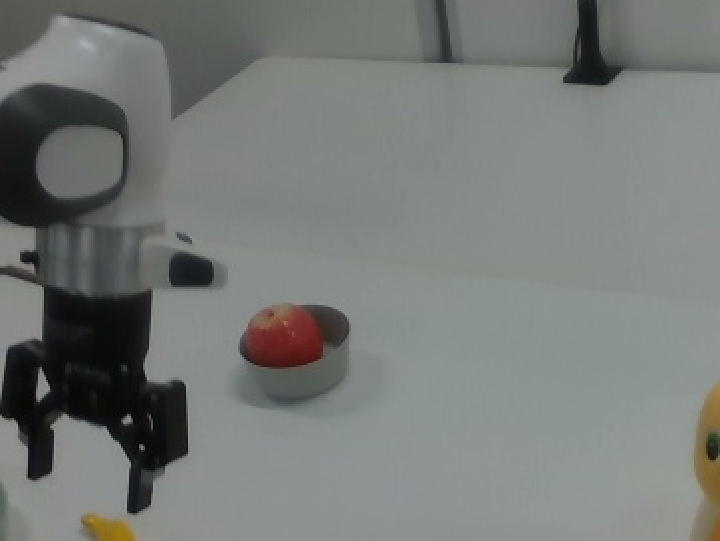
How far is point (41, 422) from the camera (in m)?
0.916
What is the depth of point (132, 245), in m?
0.839
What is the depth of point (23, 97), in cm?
73.1
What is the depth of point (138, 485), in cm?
89.6
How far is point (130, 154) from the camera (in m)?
0.816
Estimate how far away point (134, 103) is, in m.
0.808
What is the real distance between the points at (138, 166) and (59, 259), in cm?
8.4
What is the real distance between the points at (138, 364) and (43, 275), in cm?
9.2
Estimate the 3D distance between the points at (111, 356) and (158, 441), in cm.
6.9
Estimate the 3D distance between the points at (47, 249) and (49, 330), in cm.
6.1
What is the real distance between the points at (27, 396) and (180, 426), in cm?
14.0
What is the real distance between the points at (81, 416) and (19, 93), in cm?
26.6
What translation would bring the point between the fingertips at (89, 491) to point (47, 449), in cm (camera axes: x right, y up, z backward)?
-3.6, 3.1, -1.2
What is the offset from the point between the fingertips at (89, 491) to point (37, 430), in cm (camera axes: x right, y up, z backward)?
-3.9, 4.6, 0.1
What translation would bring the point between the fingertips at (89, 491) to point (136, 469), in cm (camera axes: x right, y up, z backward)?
4.4, 2.1, 3.7
